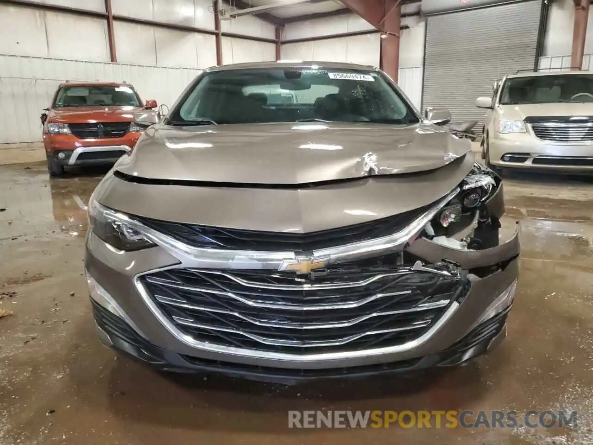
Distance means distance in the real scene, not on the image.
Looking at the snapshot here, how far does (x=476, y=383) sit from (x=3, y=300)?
8.10ft

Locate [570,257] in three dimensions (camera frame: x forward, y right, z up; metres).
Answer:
(3.05, 1.89, -0.24)

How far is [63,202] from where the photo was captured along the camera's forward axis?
16.1 feet

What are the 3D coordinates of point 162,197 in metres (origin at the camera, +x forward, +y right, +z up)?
(1.35, -0.41, 0.08)

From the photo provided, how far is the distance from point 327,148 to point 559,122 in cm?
481

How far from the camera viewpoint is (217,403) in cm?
157

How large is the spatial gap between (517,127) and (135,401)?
17.7 feet

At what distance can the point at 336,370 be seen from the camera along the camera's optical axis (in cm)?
133

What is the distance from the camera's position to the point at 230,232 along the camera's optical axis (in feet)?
4.13

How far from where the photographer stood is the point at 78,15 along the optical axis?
11.3 metres

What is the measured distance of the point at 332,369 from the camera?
133 centimetres

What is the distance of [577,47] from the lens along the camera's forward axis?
32.5 ft

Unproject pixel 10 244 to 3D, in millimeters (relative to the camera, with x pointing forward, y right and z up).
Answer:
(3488, -2253, -177)

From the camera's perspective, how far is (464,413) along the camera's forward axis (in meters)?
1.53

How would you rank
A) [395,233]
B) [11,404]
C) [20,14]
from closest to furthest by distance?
1. [395,233]
2. [11,404]
3. [20,14]

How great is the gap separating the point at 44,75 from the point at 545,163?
1115 cm

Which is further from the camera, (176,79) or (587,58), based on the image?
(176,79)

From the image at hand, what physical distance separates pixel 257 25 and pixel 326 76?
47.6ft

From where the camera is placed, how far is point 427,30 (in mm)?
12703

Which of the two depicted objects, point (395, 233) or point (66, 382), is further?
point (66, 382)

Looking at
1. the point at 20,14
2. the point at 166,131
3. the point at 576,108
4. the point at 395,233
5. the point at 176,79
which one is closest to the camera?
the point at 395,233

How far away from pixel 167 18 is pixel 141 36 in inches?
41.7

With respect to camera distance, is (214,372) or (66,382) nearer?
(214,372)
